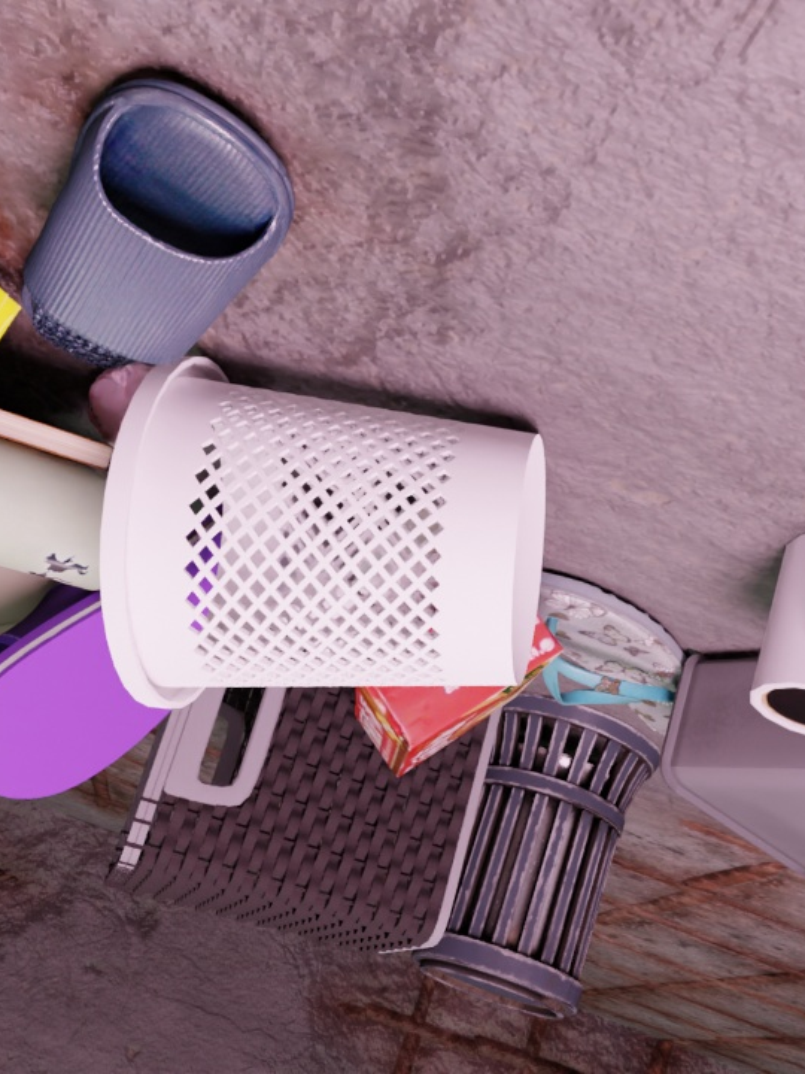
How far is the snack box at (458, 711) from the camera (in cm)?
91.8
